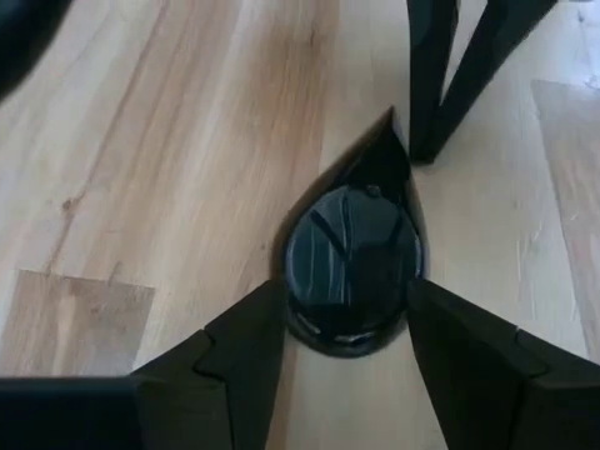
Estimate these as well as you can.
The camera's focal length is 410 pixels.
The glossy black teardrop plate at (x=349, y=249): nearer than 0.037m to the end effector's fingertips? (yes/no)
yes
